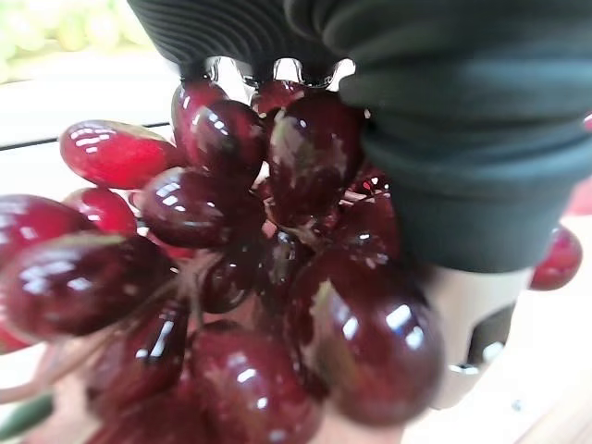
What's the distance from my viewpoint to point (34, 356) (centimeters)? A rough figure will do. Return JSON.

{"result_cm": 8}

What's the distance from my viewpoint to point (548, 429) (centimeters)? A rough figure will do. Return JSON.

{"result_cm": 11}

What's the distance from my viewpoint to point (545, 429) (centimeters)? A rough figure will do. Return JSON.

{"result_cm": 11}

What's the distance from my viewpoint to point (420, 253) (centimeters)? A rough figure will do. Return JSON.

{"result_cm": 7}

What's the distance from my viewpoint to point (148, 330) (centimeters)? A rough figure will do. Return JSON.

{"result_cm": 7}

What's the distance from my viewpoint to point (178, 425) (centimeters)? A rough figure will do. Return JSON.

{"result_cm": 7}

